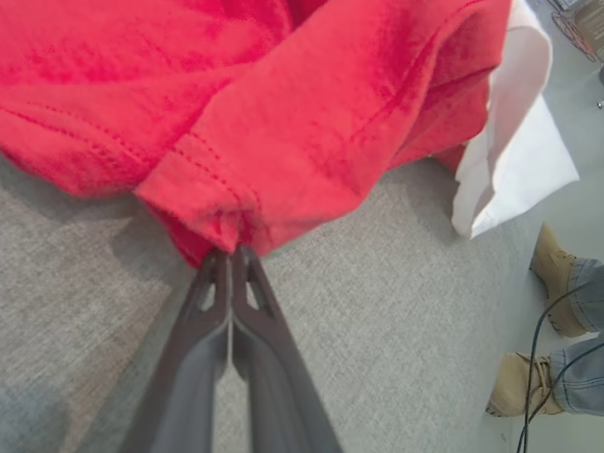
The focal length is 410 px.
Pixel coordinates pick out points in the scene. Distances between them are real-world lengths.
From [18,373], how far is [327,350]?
0.099 m

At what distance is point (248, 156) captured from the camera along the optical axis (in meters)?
0.100

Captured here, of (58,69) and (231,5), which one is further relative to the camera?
(231,5)

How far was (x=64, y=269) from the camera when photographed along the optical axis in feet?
0.305

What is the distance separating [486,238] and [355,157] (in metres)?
0.174

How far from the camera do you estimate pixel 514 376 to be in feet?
2.584

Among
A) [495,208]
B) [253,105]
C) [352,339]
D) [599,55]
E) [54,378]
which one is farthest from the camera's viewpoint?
[599,55]

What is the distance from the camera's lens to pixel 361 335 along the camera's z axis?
16.1 cm

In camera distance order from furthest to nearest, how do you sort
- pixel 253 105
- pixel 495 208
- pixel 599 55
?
pixel 599 55 > pixel 495 208 > pixel 253 105

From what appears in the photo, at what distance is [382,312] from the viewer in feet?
0.568

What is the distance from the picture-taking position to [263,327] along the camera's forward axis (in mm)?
77

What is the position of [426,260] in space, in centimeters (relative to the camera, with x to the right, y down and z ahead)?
(5.8, 1.6, 20.7)

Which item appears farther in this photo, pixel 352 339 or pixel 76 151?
pixel 352 339

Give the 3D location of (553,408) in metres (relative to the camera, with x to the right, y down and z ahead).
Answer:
(0.460, 0.337, 0.820)

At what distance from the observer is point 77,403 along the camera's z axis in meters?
0.086

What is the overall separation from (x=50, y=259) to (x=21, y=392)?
32mm

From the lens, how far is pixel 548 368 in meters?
0.822

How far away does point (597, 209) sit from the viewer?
169.8 cm

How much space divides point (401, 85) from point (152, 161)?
76 mm

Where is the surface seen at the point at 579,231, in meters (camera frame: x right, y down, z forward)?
(0.905, 0.018, 1.508)

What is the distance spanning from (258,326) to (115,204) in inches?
2.33

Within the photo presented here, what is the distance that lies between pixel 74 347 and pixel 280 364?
0.055 meters
